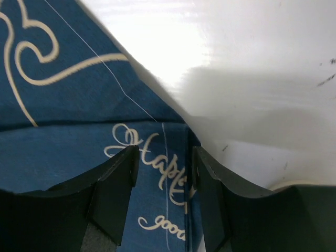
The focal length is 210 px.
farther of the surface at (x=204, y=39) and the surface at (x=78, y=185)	surface at (x=204, y=39)
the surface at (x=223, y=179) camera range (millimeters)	86
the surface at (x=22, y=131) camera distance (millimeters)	196
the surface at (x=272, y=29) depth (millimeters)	127
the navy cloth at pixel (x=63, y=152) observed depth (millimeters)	190
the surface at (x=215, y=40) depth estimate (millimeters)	138
